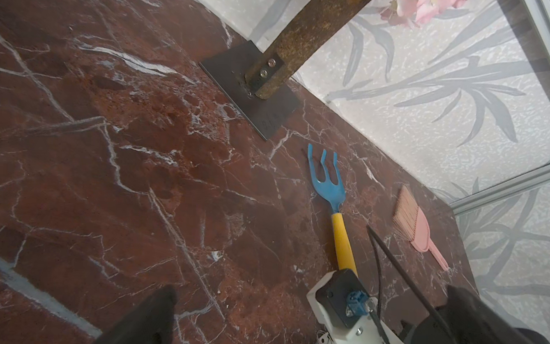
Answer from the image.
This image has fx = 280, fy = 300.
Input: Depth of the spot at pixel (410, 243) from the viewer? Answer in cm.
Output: ~57.5 centimetres
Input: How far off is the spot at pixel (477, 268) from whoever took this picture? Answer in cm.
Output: ~77.9 centimetres
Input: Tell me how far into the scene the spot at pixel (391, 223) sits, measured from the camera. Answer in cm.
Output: ~55.9 centimetres
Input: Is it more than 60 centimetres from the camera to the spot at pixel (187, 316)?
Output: no
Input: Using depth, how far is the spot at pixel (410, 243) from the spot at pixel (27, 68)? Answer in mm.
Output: ~640 millimetres
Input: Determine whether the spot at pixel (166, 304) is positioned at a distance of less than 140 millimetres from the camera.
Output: yes
